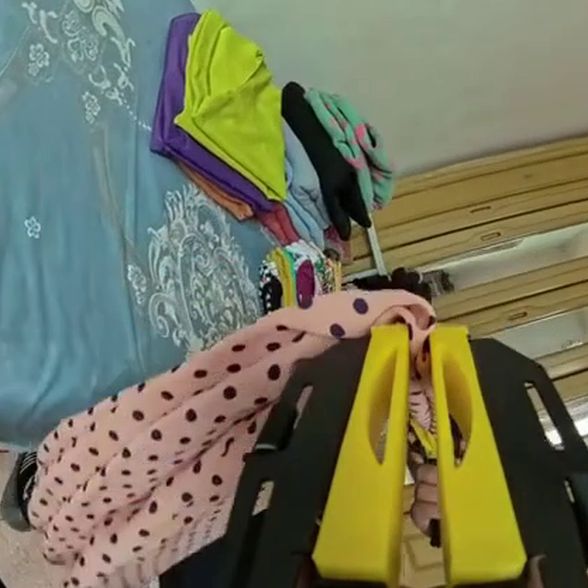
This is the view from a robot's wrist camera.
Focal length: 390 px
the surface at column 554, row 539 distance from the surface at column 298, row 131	1.24m
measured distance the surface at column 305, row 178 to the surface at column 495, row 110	1.19m
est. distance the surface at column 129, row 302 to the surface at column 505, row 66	1.69m
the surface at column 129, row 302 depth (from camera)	0.59m
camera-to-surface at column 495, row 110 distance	1.65m
